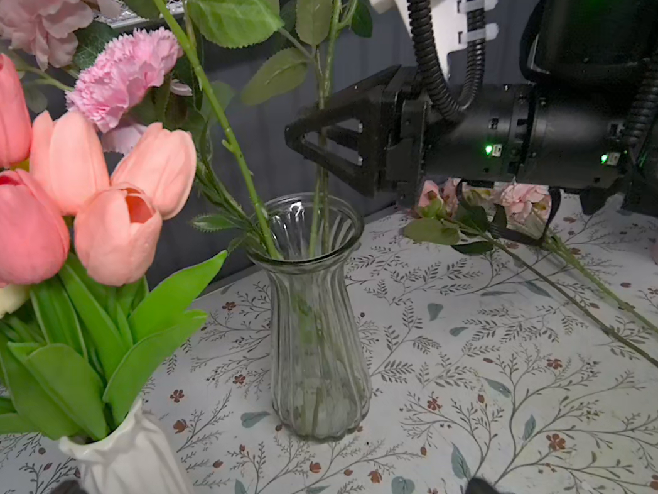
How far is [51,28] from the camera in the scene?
0.23 metres

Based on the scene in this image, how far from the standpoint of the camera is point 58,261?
0.16m

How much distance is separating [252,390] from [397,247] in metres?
0.31

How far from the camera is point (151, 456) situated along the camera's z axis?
0.834ft

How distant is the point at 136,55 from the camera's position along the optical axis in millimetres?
207

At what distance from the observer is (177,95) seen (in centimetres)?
25.0

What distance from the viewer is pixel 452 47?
9.50 inches

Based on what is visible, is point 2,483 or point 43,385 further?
point 2,483

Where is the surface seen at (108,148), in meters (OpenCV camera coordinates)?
(-0.116, -0.048, 0.209)

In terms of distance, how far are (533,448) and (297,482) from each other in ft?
0.71

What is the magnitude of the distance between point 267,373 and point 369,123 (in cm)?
31.7

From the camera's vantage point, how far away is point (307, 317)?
33.9 centimetres

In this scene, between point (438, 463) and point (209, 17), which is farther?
point (438, 463)

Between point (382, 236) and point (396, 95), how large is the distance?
0.43 meters

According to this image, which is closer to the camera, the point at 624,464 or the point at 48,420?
the point at 48,420

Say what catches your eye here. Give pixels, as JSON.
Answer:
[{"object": "green stem", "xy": [322, 98]}, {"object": "glass vase", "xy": [318, 327]}]

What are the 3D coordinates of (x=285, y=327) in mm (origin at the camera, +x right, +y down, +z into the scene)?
(-39, 63, 352)

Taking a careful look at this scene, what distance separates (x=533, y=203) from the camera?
66.0 cm
